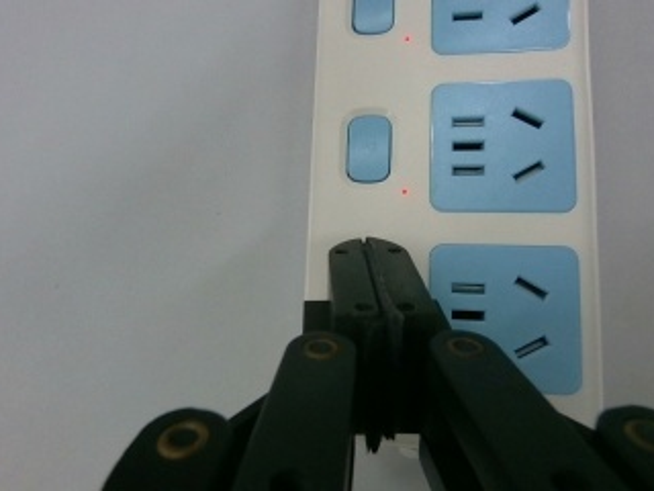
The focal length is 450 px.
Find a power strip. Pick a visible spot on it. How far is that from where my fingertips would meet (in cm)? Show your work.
Where the fingertips would meet: at (366, 275), depth ≈ 11.4 cm
Power strip: at (505, 144), depth ≈ 11.2 cm
Ahead = object depth - fingertip depth = 11.2 - 11.4 = -0.2 cm
Right of the fingertips ≈ 3.5 cm
Down from the fingertips ≈ -3.3 cm
Straight-line distance = √(ahead² + right² + down²) = √((-0.2)² + 3.5² + (-3.3)²) = 4.8 cm
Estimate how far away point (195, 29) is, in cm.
16.8
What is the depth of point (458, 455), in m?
0.07
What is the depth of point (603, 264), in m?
0.13
